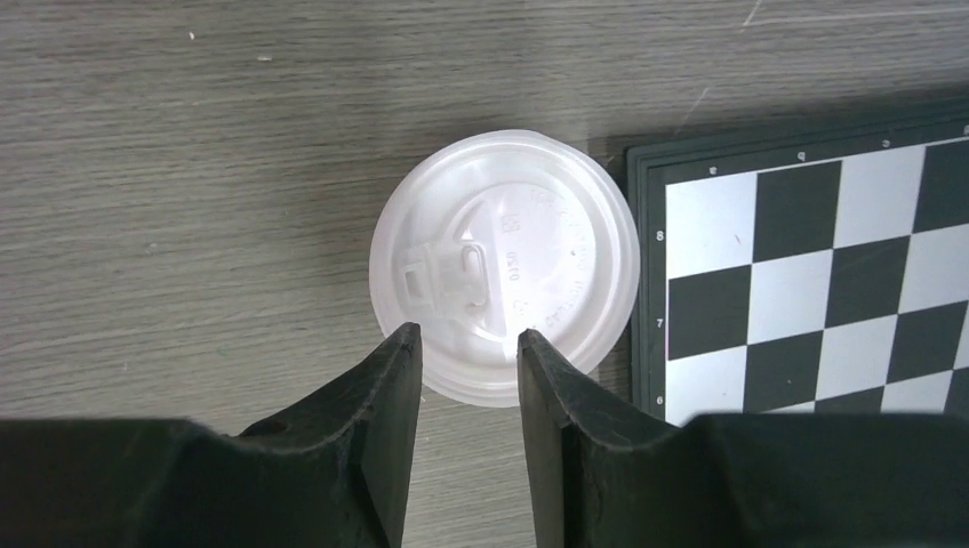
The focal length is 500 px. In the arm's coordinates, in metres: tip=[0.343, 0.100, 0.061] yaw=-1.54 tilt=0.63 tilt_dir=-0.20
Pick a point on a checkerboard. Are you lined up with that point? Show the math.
Checkerboard: pixel (806, 296)
Spot straight below the gripper: (457, 311)
Error right in the image ≈ 0.143 m
Error up in the image ≈ -0.003 m
Image right, in the arm's axes = (cos(yaw), sin(yaw)) = (cos(-1.54), sin(-1.54)) = (0.031, -1.000)
Image up, in the arm's axes = (-sin(yaw), cos(yaw)) = (1.000, 0.031)
Move = error right · image right + error up · image up = 0.143 · (0.031, -1.000) + (-0.003) · (1.000, 0.031) = (0.001, -0.143) m
New position = tip + move = (0.343, 0.100) + (0.001, -0.143) = (0.344, -0.043) m
Length of the move = √(0.001² + (-0.143)²) = 0.143 m
Lined up (within 0.02 m)? 0.143 ≥ 0.02, so no
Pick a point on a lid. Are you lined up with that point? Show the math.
Lid: pixel (506, 246)
Spot straight below the gripper: (457, 311)
Error right in the image ≈ 0.017 m
Error up in the image ≈ 0.023 m
Image right, in the arm's axes = (cos(yaw), sin(yaw)) = (cos(-1.54), sin(-1.54)) = (0.031, -1.000)
Image up, in the arm's axes = (-sin(yaw), cos(yaw)) = (1.000, 0.031)
Move = error right · image right + error up · image up = 0.017 · (0.031, -1.000) + 0.023 · (1.000, 0.031) = (0.024, -0.016) m
New position = tip + move = (0.343, 0.100) + (0.024, -0.016) = (0.367, 0.084) m
Length of the move = √(0.024² + (-0.016)²) = 0.029 m
Lined up (within 0.02 m)? 0.029 ≥ 0.02, so no
